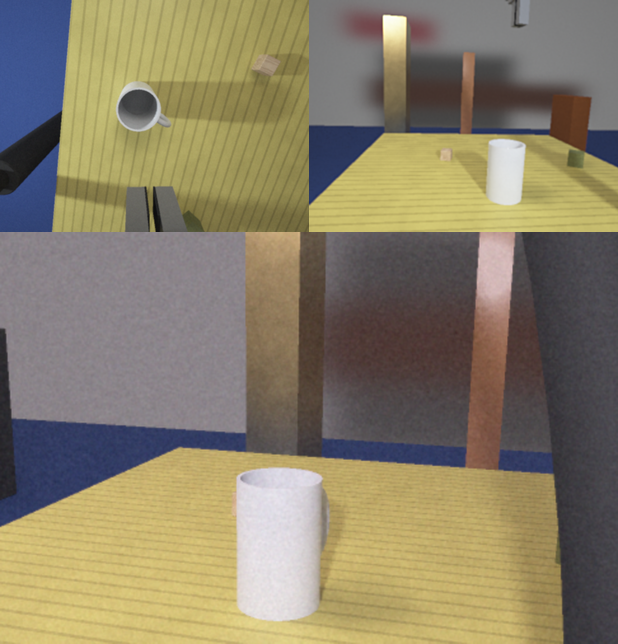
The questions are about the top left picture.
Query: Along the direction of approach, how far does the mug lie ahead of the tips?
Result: Close to 34.3 centimeters.
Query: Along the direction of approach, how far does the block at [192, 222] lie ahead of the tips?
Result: Close to 30.6 centimeters.
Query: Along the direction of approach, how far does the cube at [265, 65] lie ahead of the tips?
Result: Close to 31.3 centimeters.
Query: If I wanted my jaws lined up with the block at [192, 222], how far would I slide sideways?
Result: Estimate: 12.6 centimeters to the right.
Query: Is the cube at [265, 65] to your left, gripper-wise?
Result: No
